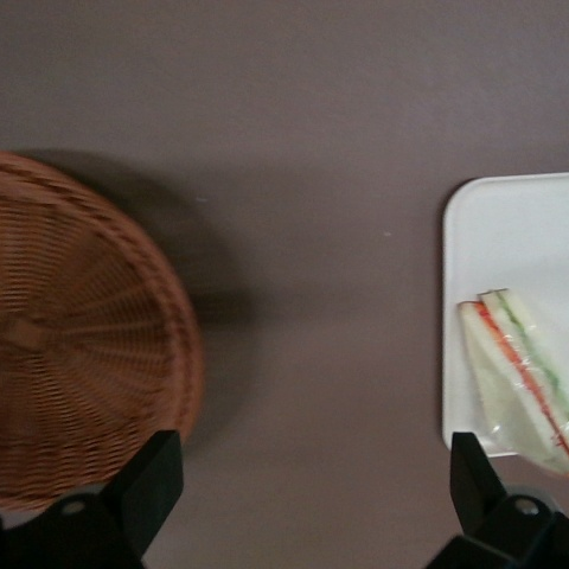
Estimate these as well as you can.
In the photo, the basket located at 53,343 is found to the left of the gripper.
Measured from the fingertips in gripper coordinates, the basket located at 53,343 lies 23.1 cm left, 2.5 cm down and 20.9 cm forward.
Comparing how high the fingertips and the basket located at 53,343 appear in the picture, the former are lower.
